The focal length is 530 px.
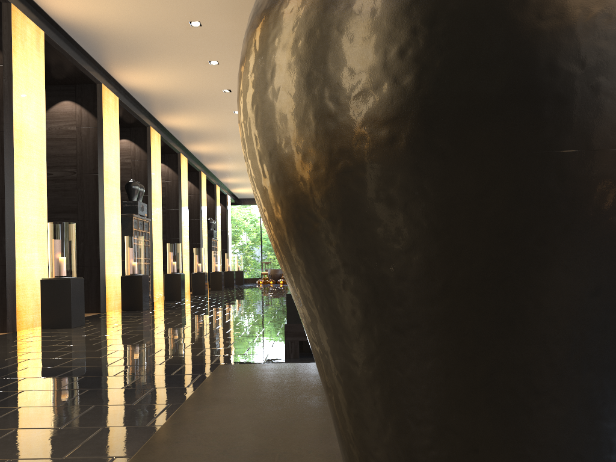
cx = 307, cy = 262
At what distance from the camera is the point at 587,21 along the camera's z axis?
19 centimetres

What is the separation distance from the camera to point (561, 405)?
0.78 feet

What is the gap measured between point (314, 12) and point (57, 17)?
889cm

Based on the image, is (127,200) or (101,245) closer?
(101,245)

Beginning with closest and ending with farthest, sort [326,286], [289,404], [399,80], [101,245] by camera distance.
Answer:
[399,80]
[326,286]
[289,404]
[101,245]

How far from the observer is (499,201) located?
0.70ft

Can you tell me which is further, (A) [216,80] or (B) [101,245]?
(A) [216,80]

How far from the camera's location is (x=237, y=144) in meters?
15.5

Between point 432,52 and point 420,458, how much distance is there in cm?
19

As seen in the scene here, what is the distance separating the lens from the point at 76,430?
8.00 ft

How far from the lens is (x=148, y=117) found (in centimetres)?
1248

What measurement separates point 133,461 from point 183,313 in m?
8.60

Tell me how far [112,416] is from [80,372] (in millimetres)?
1367

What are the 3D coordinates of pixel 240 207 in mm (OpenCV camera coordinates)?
(-4153, -3424, 32970)

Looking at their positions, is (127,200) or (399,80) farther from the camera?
(127,200)

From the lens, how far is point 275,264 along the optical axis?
29929 mm

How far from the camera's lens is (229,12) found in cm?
758

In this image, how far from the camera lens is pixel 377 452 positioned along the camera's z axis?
0.29 m

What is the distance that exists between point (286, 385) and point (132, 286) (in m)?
9.51

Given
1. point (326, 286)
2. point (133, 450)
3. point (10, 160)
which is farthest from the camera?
point (10, 160)

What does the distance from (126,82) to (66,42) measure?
2.00 meters

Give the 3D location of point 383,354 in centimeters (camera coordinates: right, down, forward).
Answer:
(4, 4, 26)

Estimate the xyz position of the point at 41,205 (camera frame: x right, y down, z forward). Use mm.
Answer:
(-3710, -794, 7405)
